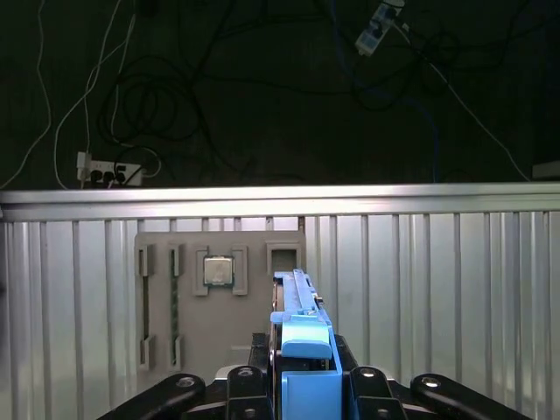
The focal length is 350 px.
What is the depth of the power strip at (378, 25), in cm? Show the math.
True span ≈ 7.8 cm
Edge pixels: (370, 19), (387, 31)
Apparent span = √((387 − 370)² + (31 − 19)²) = 21 px
Distance = focal length × true span ÷ apparent span = 350 × 7.8 ÷ 21 = 130.0 cm
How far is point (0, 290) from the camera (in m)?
0.416
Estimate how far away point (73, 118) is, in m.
1.247
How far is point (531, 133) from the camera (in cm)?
130.9
